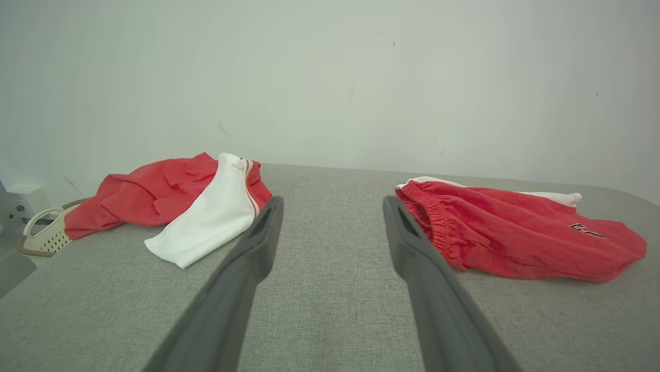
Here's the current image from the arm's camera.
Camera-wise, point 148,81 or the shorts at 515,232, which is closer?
The shorts at 515,232
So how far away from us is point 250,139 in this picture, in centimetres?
Approximately 62.2 cm
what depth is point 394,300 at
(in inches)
Approximately 8.4 in
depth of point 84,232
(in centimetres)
Approximately 28.4 cm
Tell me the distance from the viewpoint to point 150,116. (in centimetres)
Approximately 59.5 cm
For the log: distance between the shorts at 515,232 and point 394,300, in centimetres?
Approximately 13.4 cm
